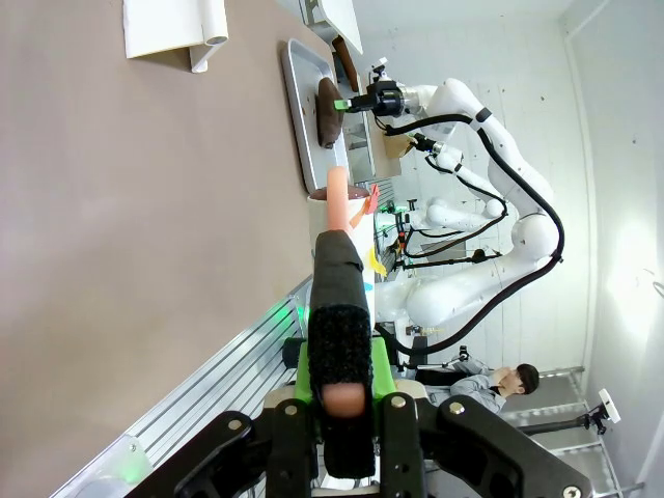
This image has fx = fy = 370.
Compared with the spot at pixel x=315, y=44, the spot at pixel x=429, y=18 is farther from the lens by 257.7 centimetres.
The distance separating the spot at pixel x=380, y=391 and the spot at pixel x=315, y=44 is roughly 104.3 centimetres.
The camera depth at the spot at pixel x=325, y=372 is 11.0 centimetres.
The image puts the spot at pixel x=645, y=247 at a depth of 258.2 centimetres.
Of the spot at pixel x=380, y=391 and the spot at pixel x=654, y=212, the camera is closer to the spot at pixel x=380, y=391.
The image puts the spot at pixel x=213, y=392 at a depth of 63.2 centimetres.
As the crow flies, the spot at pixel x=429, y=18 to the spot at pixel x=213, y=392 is 435.9 centimetres.
